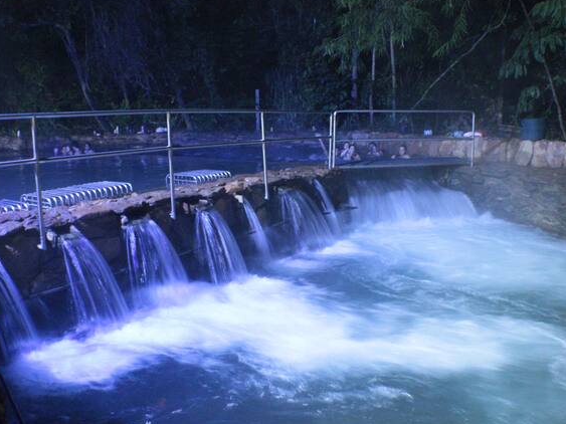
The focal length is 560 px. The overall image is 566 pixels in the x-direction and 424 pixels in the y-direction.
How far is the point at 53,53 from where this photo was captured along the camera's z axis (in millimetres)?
17461

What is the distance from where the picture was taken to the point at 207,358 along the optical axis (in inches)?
166

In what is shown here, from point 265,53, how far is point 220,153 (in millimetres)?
4751

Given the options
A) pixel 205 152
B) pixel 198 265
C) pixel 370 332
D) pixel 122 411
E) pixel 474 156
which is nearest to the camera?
pixel 122 411

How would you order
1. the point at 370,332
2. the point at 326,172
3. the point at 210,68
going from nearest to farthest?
1. the point at 370,332
2. the point at 326,172
3. the point at 210,68

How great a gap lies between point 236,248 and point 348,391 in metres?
2.57

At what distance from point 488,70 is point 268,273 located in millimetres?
7686

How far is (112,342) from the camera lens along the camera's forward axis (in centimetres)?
440

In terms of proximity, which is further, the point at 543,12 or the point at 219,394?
the point at 543,12

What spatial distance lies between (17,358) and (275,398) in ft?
6.26

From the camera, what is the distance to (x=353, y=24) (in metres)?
11.0

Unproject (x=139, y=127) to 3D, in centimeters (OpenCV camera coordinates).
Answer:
(-392, -231, 1530)

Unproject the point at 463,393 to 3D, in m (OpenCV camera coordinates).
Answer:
(1.20, 1.21, 3.76)

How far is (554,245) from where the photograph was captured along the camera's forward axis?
7.31 m

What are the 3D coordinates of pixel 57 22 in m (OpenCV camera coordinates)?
(-6.08, -5.12, 15.14)

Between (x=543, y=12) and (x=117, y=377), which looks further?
(x=543, y=12)

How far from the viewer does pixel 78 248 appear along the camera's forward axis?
4512 mm

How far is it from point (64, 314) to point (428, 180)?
6607mm

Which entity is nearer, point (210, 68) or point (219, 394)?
point (219, 394)

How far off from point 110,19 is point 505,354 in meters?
13.8

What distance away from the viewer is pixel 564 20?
847 cm

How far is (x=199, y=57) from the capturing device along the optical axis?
14866mm

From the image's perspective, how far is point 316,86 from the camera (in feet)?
42.7
